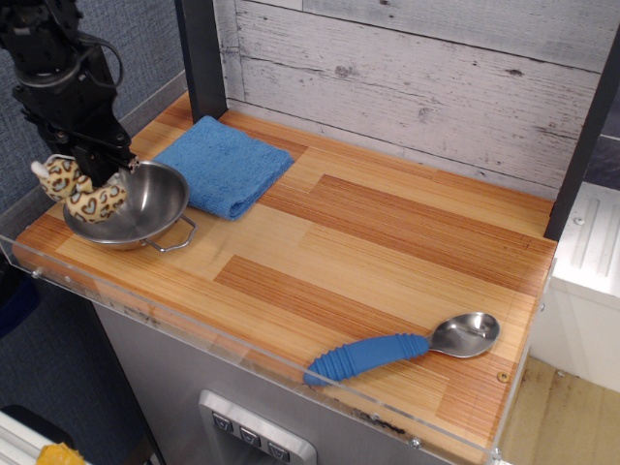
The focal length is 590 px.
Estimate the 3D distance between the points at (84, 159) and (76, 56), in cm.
7.5
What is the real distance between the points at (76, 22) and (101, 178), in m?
0.12
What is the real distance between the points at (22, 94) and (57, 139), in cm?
3.8
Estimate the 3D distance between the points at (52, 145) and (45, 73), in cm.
7.7
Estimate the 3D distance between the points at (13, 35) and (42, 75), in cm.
3.0
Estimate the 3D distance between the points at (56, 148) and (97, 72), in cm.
7.2
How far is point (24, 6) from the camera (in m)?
0.35
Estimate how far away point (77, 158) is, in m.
0.46
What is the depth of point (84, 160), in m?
0.42
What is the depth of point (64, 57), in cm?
36.6
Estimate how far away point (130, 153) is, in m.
0.41
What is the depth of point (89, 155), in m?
0.41
